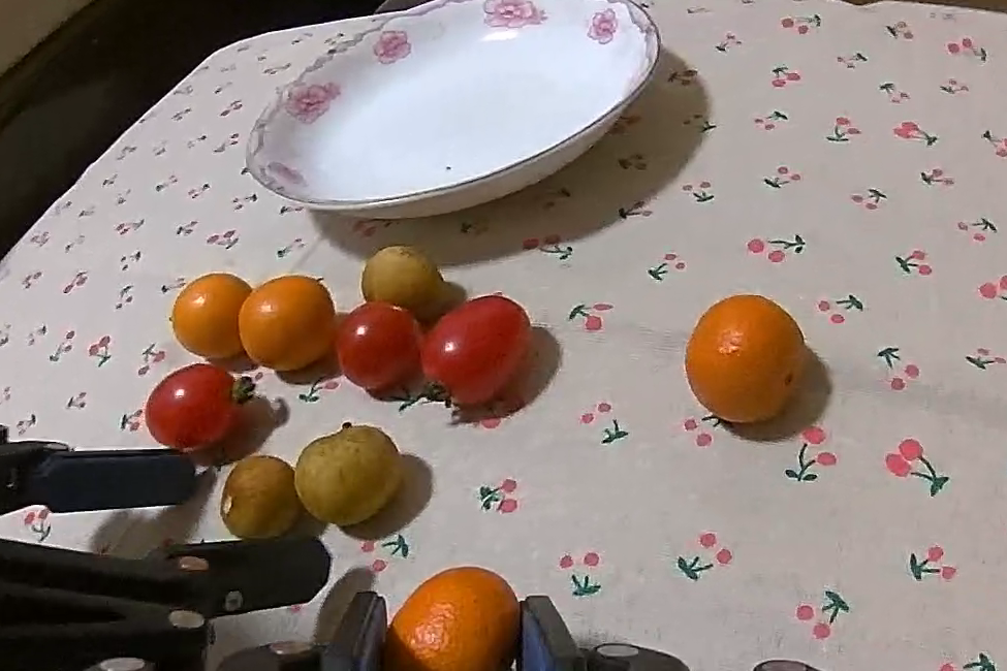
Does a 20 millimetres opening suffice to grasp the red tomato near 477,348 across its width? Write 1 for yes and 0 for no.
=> 0
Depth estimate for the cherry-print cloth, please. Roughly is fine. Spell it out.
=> one hundred sixty-five millimetres
